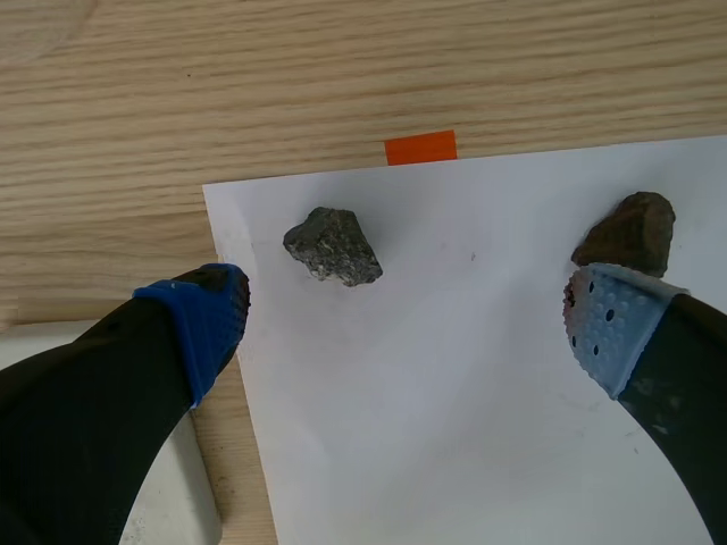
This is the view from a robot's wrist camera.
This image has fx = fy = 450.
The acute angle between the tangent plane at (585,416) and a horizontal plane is 1°.
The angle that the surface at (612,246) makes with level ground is 67°.
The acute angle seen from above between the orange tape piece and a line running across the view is 8°.
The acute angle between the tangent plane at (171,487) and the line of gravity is 84°.
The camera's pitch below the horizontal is 71°.
